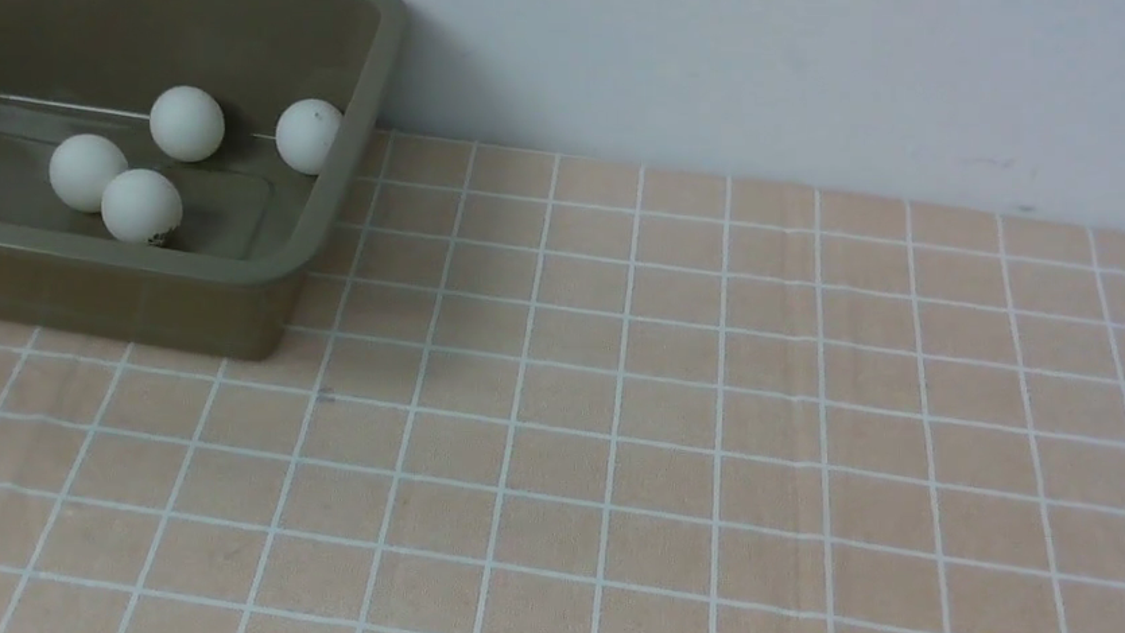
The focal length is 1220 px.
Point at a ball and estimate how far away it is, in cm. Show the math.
Position in the image: (185, 112)
Endpoints: (187, 86), (187, 160)
Size in pixels = 160 − 86 = 74 px
Real size ≈ 3.9 cm
Depth = focal length × real size ÷ size in pixels = 1220 × 3.9 ÷ 74 = 64.3 cm
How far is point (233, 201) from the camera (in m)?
0.662
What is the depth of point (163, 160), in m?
0.682
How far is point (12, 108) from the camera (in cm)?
70.9
